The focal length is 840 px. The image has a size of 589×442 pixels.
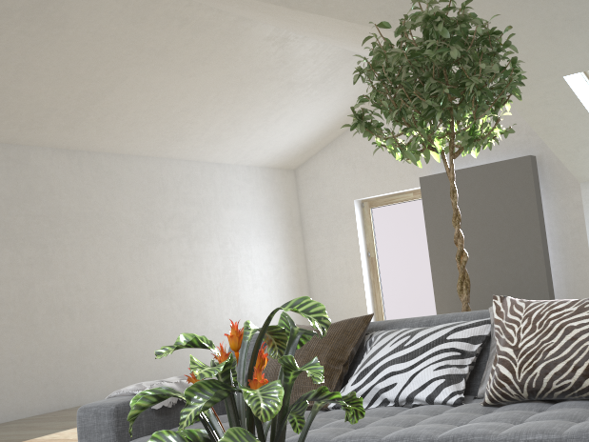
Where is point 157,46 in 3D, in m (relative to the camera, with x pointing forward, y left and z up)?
(8.56, 1.31, 1.70)

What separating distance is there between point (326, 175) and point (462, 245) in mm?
9012

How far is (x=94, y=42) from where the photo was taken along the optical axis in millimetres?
8137

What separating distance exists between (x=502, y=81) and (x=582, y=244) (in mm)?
7330

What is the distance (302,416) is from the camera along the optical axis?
167 cm

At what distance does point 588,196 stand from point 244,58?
4083 millimetres

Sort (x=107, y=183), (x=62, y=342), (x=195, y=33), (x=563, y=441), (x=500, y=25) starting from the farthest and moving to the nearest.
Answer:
(x=107, y=183)
(x=62, y=342)
(x=195, y=33)
(x=500, y=25)
(x=563, y=441)

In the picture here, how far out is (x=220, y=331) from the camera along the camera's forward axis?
11097 millimetres

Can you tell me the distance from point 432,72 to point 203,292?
306 inches

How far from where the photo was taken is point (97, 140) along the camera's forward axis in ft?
32.1

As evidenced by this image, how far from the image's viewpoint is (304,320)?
492 inches

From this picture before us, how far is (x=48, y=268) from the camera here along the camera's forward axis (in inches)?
365

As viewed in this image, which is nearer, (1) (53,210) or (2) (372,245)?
(1) (53,210)

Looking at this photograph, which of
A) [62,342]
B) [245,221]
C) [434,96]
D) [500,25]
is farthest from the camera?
[245,221]

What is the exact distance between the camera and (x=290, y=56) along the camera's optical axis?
975 centimetres

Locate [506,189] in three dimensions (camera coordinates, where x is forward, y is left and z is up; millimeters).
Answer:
(10430, -2667, 407)

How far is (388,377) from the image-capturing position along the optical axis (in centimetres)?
283

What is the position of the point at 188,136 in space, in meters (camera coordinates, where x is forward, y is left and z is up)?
(10.55, 1.26, 1.01)

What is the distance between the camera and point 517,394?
244 centimetres

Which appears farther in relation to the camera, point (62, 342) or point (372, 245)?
point (372, 245)

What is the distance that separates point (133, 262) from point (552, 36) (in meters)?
5.57

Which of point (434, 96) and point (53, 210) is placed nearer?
point (434, 96)

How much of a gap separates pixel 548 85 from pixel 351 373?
506 cm
